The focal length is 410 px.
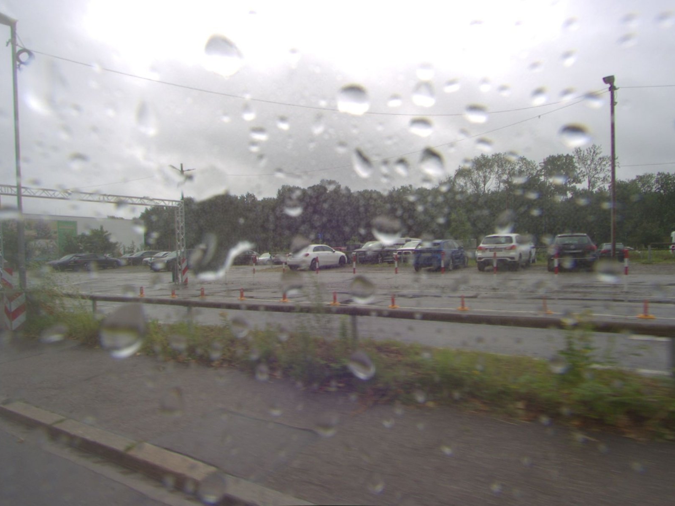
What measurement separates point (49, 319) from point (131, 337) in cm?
316

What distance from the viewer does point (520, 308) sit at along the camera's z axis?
8500 millimetres

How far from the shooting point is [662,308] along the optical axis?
795 cm

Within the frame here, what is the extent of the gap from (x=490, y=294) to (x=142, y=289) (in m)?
11.1

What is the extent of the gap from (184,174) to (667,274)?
3258 cm

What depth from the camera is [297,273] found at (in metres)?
22.3

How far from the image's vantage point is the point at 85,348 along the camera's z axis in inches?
264

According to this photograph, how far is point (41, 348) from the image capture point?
696 cm

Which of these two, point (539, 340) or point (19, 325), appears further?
point (19, 325)

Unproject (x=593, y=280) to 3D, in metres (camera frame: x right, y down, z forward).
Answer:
(8.27, 0.86, 13.55)

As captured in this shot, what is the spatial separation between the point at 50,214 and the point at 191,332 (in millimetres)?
74521

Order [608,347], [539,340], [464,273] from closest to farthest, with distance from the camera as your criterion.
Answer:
[608,347] → [539,340] → [464,273]

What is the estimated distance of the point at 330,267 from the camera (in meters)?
26.8

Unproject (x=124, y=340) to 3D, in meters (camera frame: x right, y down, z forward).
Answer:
(-3.45, 1.35, 6.61)

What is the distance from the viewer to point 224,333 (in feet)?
20.6

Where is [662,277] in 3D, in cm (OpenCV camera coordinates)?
(1062, 77, 1374)

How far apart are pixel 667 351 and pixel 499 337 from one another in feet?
6.32

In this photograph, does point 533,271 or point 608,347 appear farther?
point 533,271

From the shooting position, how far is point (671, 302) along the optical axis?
8835mm

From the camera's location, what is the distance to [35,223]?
6405cm

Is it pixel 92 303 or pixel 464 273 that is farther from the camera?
pixel 464 273

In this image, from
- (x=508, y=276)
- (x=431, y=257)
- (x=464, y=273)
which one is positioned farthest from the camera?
(x=431, y=257)

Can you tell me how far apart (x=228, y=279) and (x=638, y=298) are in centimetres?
1528
